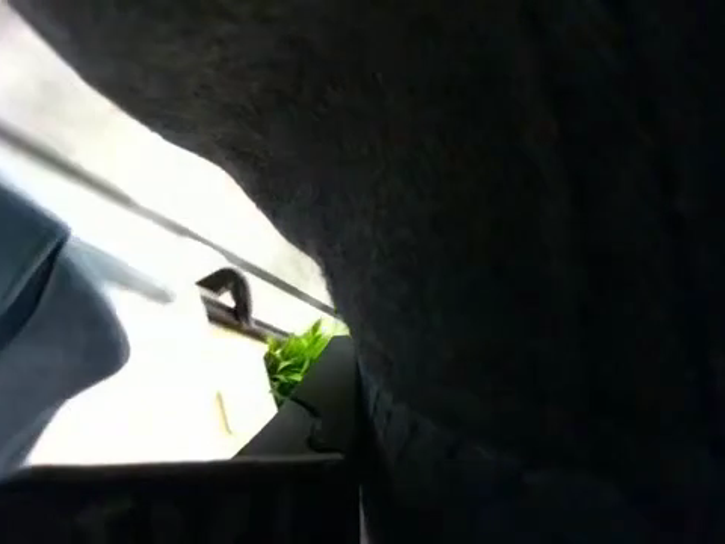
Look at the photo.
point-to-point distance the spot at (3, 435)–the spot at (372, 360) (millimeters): 264
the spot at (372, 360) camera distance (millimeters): 71
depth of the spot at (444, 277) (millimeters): 60
